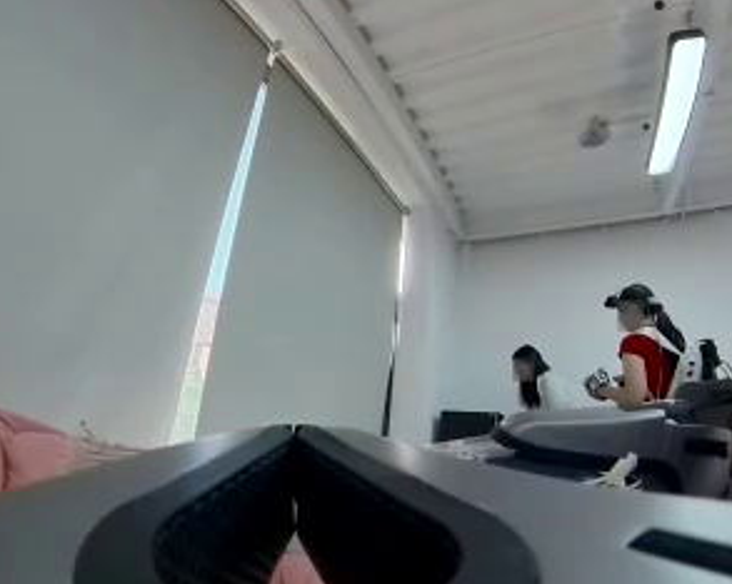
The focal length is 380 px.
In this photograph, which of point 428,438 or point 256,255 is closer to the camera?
point 256,255

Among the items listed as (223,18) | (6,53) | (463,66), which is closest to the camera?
(6,53)

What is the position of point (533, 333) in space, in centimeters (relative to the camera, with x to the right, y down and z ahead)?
(145.7, 37.0, 326.9)

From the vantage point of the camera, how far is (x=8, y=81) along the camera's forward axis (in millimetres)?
566

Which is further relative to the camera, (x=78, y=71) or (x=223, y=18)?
(x=223, y=18)

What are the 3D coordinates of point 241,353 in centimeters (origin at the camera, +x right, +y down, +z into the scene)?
(-44.0, 22.7, 129.6)

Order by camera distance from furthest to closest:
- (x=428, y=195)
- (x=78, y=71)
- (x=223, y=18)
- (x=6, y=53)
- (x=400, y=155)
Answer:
(x=428, y=195) → (x=400, y=155) → (x=223, y=18) → (x=78, y=71) → (x=6, y=53)

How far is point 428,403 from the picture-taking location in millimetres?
2562

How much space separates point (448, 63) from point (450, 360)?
224.2 cm

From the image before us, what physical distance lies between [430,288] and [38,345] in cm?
243.2

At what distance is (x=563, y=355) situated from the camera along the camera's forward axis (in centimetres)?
312.5

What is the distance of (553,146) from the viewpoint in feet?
8.66

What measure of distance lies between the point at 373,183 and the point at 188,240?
1.67m

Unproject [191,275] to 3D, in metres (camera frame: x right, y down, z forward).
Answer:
(-0.551, -0.045, 1.107)

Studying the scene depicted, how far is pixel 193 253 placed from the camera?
1.11 meters

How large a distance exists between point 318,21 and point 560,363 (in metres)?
3.08

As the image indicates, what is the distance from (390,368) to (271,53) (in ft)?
6.83

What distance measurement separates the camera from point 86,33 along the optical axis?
2.408ft

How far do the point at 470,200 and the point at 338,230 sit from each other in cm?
187.2

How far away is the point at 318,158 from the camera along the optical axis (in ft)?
6.15

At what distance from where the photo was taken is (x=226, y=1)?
1244mm

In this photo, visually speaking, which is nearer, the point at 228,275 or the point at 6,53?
the point at 6,53

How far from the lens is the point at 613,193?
3138mm
